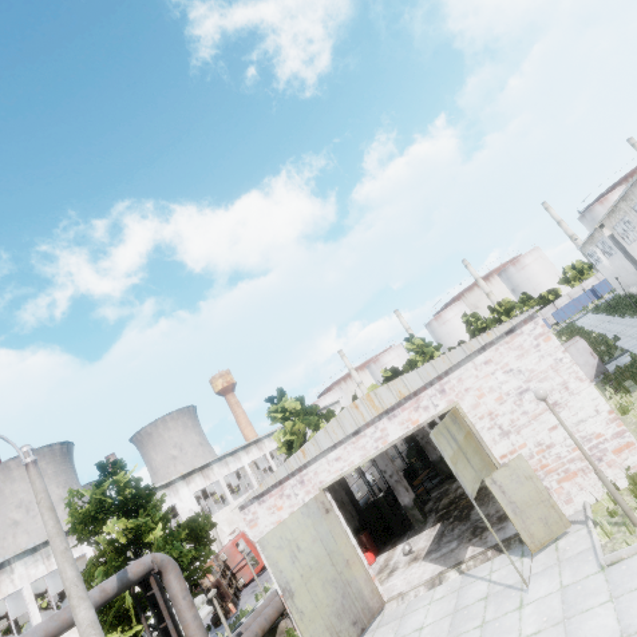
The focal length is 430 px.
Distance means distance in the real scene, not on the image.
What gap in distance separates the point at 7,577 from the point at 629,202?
154ft

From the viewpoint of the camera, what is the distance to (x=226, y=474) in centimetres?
4682

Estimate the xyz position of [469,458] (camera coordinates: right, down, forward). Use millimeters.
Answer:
(4118, 3718, 11623)

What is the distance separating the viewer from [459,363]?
42.6ft

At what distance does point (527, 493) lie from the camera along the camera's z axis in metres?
11.2

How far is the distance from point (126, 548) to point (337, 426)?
8.42m

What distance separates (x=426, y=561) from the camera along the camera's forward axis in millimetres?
15273

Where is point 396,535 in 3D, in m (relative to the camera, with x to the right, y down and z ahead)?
(3.69, 9.74, 20.22)

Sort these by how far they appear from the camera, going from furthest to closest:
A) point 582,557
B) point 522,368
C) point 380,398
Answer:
point 380,398 > point 522,368 > point 582,557

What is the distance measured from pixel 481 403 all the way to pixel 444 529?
22.6 ft

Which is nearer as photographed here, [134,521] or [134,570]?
[134,570]

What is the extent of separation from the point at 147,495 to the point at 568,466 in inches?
596

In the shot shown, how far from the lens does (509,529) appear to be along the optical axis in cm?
1323

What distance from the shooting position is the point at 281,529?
13.8 m

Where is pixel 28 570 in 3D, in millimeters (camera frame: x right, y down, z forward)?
(-17915, 15588, 30499)

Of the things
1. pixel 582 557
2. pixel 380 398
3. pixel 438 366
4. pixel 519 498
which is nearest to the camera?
pixel 582 557

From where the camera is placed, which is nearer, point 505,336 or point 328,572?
point 505,336

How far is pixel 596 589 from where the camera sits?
8.55 metres

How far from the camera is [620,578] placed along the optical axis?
329 inches

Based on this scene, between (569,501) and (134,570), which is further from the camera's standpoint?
(134,570)

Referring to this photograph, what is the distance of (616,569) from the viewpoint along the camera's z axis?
865 centimetres

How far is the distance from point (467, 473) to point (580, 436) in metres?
3.50

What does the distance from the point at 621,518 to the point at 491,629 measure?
13.0 feet
